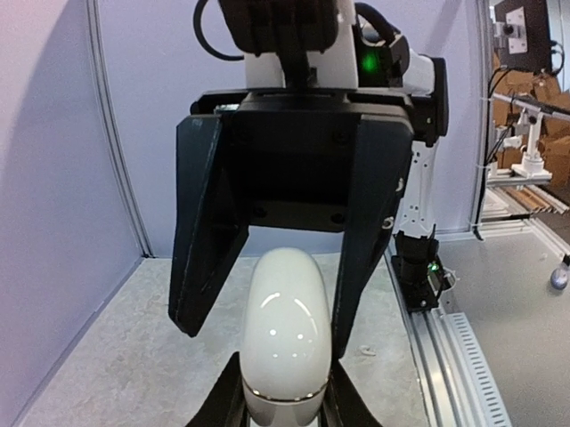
### Say the depth of pixel <149, 249>.
93.1 centimeters.

### camera distance: pixel <292, 208> less than pixel <426, 205>? True or false?
True.

### Work out how far pixel <259, 28> is from the camera's viewpoint.
8.4 centimeters.

### Am I right that pixel <486, 247> is closer to the camera than pixel <196, 358>, or not? True or false?
False.

### depth from camera for pixel <256, 159>
13.3 centimeters.

### I'd like to know the distance between pixel <426, 205> and pixel <149, 249>.
83.0 centimeters.

